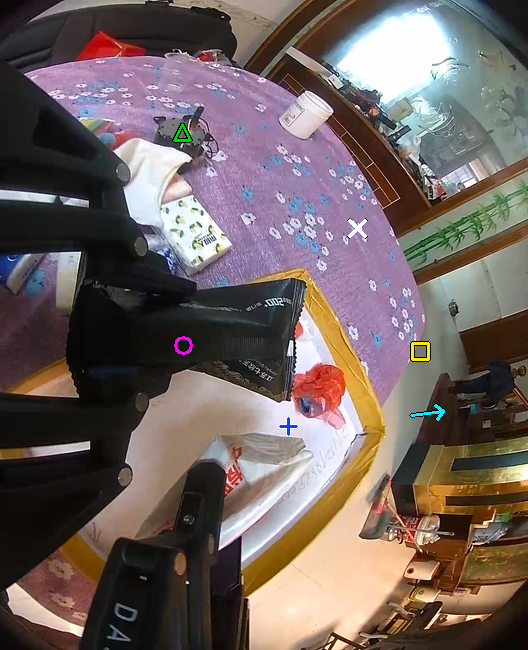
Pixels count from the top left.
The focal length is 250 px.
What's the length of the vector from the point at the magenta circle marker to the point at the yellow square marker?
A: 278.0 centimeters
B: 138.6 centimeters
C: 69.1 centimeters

A

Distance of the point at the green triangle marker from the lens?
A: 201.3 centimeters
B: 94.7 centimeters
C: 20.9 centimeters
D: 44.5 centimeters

C

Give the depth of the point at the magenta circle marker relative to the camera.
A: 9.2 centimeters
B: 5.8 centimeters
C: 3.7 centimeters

A

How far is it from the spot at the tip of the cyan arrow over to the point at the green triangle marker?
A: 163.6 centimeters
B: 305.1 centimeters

B

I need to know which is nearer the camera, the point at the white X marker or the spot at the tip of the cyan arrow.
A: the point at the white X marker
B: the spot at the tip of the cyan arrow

A

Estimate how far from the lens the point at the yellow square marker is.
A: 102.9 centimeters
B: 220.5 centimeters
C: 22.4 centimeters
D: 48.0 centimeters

B

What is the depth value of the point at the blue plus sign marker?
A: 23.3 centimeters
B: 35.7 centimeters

A

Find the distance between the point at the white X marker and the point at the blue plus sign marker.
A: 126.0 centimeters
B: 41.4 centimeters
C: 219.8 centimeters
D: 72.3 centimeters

B

